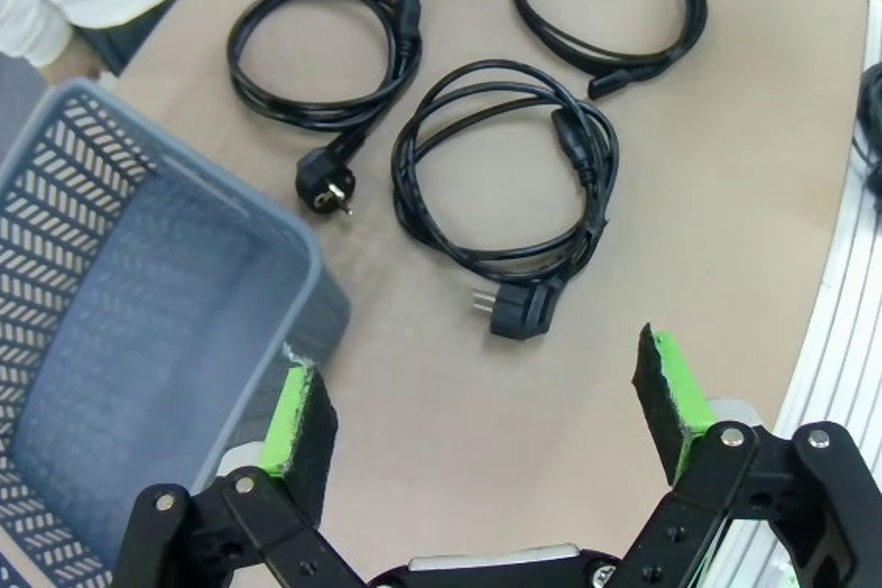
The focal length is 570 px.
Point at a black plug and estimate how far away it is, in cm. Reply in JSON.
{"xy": [521, 308], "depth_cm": 34.0}
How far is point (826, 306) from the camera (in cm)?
53.2
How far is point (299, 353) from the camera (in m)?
0.275
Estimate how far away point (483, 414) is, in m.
0.349
